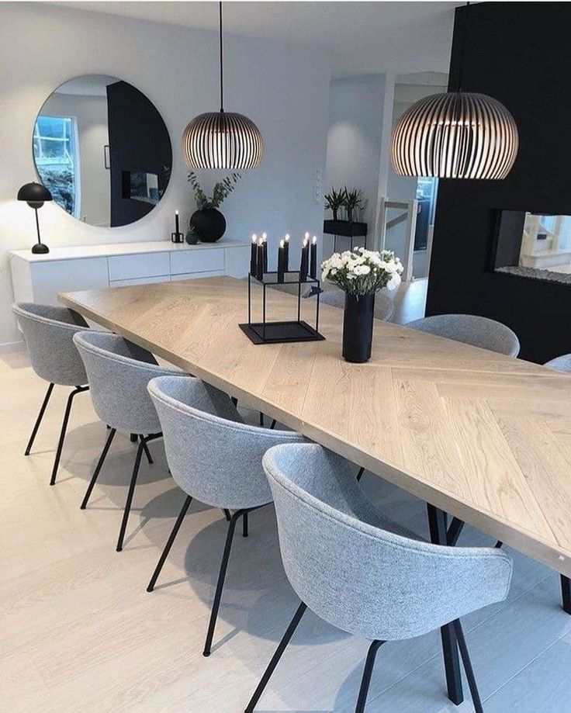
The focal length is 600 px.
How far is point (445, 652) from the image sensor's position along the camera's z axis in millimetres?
1708

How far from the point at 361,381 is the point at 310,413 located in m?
0.35

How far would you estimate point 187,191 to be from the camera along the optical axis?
17.2ft

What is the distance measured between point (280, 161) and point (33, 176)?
234 centimetres

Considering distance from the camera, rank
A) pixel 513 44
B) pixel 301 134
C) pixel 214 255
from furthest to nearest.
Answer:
pixel 301 134 → pixel 214 255 → pixel 513 44

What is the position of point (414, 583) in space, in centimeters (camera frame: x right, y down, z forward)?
(27, 47, 124)

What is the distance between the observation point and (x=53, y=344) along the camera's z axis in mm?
2650

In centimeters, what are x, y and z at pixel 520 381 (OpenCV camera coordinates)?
(81, 9, 206)

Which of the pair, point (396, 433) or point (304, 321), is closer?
point (396, 433)

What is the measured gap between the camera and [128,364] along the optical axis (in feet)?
7.02

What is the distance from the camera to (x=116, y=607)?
2.02 meters

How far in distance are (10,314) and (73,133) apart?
1.47m

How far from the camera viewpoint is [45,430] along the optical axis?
327 centimetres

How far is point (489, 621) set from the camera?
200 cm

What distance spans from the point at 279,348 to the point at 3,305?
3098mm

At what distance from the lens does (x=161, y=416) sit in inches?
70.6

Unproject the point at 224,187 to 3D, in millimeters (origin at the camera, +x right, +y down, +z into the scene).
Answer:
(-544, -1511, 5352)

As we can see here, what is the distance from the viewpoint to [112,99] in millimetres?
4672

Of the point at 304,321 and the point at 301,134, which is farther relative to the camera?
the point at 301,134

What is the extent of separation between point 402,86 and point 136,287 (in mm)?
5974

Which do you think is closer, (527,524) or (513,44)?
(527,524)

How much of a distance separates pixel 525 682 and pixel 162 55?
4.86m

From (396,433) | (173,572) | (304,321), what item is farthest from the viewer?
(304,321)
